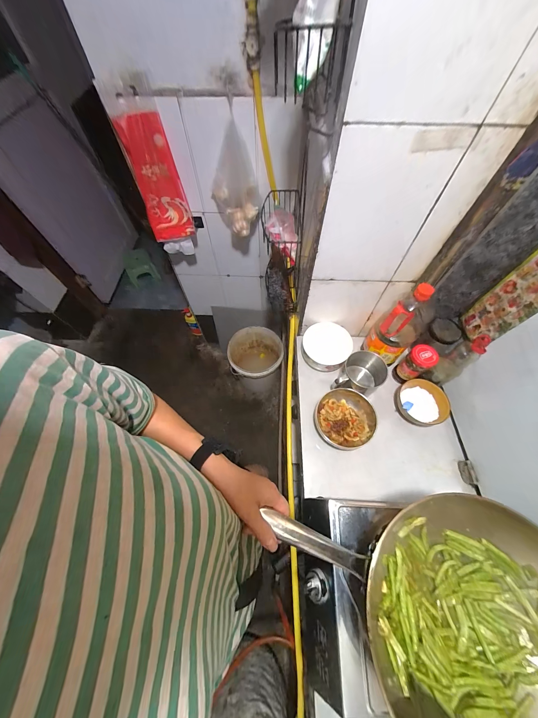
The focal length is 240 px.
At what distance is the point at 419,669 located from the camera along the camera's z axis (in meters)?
0.350

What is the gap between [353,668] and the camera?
15.99 inches

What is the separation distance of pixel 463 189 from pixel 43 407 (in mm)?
659

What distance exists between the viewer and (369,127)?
1.154 feet

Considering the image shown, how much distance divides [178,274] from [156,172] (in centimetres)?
46.7

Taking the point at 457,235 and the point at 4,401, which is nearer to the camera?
the point at 4,401

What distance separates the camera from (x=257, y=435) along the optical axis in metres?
1.417

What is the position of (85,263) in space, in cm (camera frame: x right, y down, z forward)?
(-131.7, -68.0, 174.1)

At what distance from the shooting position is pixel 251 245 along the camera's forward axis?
1.000 metres

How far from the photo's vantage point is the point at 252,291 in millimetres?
1215

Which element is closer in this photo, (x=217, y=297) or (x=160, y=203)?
(x=160, y=203)

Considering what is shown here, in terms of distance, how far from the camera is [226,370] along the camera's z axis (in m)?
1.564

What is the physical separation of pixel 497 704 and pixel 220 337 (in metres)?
1.510

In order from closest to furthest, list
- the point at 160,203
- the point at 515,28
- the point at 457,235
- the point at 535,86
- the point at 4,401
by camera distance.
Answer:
1. the point at 4,401
2. the point at 515,28
3. the point at 535,86
4. the point at 457,235
5. the point at 160,203

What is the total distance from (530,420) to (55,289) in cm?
206.8

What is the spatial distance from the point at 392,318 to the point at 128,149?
873mm

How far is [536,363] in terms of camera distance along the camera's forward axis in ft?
1.726

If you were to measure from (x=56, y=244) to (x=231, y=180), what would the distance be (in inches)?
61.95

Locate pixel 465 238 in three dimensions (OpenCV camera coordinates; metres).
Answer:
(0.412, -0.253, 0.509)

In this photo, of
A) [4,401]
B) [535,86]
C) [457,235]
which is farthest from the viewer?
[457,235]

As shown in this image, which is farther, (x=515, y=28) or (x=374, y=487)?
(x=374, y=487)

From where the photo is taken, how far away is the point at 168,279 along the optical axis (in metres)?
1.892

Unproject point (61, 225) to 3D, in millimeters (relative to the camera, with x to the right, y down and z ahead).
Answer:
(-1337, -860, 1564)
